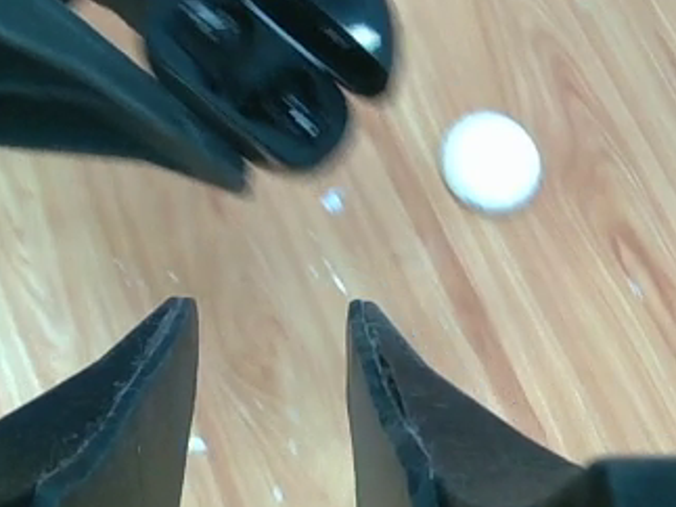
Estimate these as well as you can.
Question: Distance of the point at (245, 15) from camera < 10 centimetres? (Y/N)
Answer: N

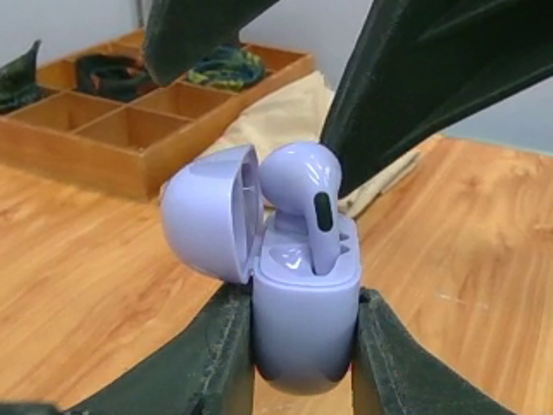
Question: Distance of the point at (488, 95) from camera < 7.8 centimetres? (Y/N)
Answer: N

